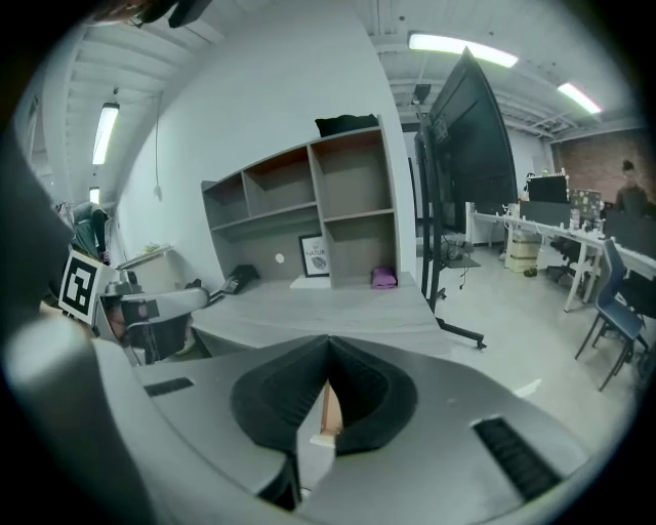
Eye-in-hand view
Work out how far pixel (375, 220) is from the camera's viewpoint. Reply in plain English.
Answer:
I'd say 24.1 inches.
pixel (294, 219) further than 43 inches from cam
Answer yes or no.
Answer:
no
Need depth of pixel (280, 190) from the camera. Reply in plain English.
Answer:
Pixel (280, 190) sits about 26.4 inches away.
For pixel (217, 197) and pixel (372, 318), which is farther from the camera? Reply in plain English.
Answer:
Looks like pixel (217, 197).
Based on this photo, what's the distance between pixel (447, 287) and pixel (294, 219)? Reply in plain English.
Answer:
About 76.4 inches.
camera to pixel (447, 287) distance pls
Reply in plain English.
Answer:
The depth is 63.5 inches.
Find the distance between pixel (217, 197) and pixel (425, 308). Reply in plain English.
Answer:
approx 42.6 inches
